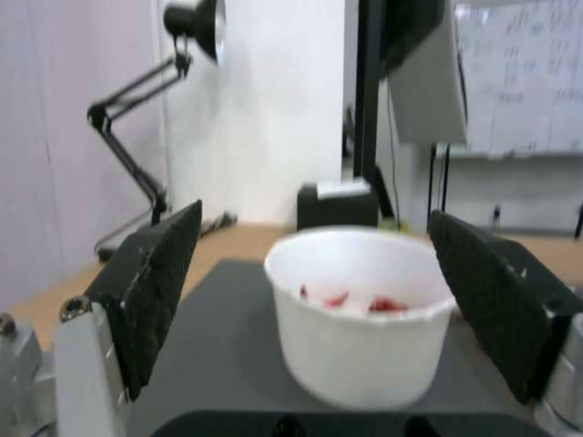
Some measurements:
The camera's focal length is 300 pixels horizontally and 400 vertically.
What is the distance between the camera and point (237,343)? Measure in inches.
15

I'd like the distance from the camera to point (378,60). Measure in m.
0.88

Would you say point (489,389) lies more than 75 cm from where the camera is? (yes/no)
no

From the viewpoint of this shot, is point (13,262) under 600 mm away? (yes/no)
no

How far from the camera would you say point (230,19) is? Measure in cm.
81

